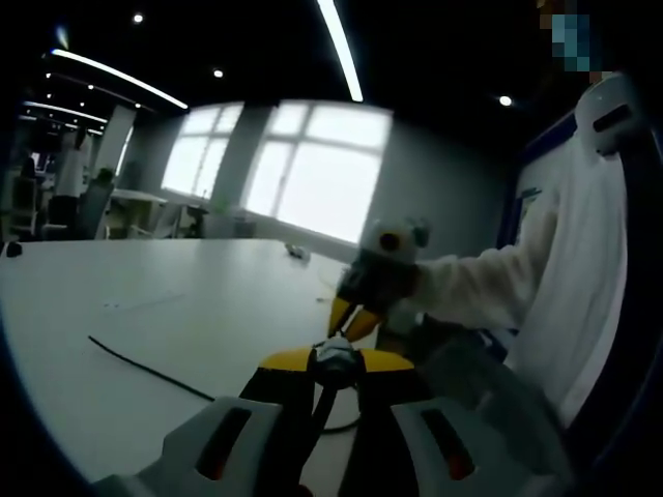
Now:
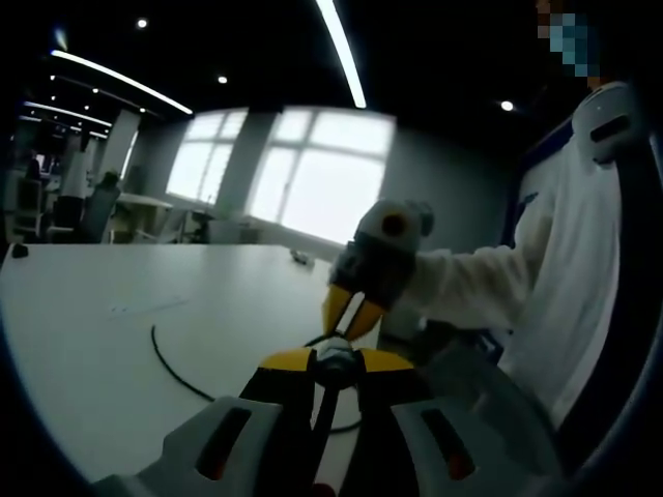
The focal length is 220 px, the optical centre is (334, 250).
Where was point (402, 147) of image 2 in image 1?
[399, 141]
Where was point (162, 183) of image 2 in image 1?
[157, 179]
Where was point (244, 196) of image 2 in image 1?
[240, 190]
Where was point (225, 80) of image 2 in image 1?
[221, 74]
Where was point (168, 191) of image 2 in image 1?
[163, 186]
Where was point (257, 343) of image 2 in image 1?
[252, 339]
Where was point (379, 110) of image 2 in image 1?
[376, 104]
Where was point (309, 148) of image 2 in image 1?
[305, 142]
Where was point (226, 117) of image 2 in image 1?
[221, 111]
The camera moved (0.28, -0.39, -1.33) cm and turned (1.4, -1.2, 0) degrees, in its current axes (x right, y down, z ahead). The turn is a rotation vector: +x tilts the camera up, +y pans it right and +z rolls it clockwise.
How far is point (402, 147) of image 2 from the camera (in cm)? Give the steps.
Match in image 1: (399, 141)
Lens distortion: too large to triangulate
Depth ≈ 224.3 cm
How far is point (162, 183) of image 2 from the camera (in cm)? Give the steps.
Match in image 1: (157, 179)
Lens distortion: too large to triangulate
Depth ≈ 325.7 cm
